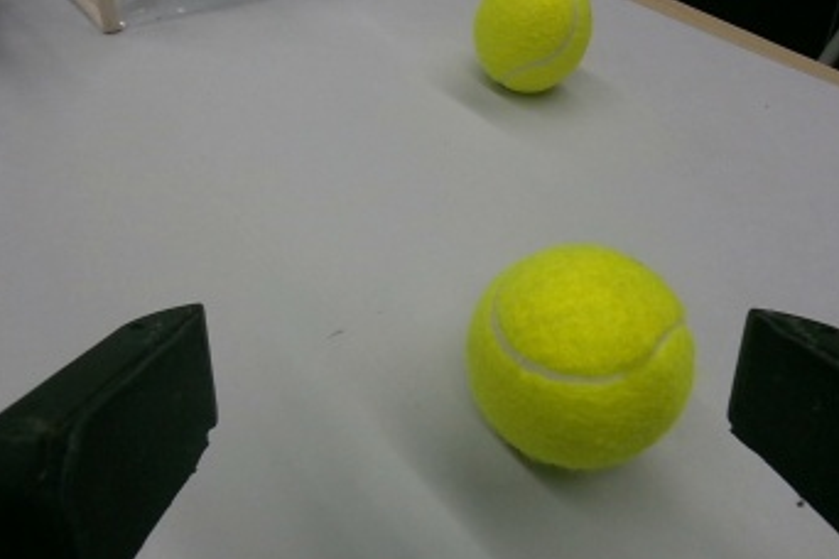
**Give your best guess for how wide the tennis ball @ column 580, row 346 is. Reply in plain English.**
The real width of the tennis ball @ column 580, row 346 is roughly 60 millimetres.

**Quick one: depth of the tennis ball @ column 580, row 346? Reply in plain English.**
The estimated depth of the tennis ball @ column 580, row 346 from the camera is 131 millimetres.

